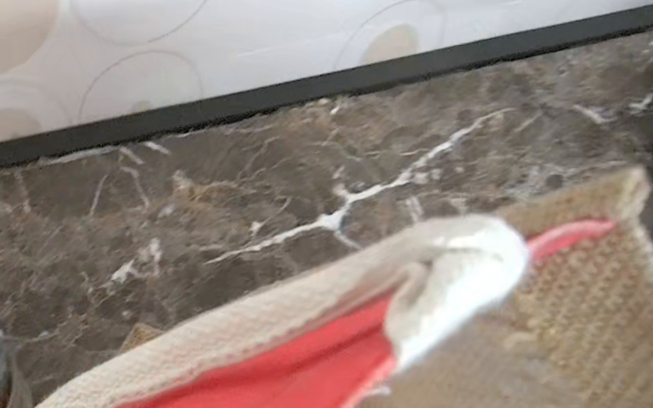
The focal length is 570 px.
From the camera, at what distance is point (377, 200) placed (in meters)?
0.476

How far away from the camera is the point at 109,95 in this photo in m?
0.437

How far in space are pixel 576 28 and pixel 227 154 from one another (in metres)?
0.366

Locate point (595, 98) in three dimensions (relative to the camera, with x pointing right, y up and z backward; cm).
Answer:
(20.8, 7.4, -59.5)

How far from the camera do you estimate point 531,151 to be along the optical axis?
54.6 cm

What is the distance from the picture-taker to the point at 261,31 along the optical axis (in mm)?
472

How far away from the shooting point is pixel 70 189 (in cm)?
39.1

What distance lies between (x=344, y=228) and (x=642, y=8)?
39.9 cm

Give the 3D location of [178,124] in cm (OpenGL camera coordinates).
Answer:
(-12.0, 6.1, -46.7)

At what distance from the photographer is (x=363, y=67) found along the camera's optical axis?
551 mm

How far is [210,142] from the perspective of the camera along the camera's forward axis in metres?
0.449

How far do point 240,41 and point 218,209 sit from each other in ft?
0.420

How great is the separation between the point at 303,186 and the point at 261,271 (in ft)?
0.252

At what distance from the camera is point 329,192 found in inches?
18.29

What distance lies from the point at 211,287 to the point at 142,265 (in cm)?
5.1

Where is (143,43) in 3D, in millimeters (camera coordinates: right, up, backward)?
(-133, 110, -419)

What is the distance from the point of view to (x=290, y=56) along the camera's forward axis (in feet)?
1.670
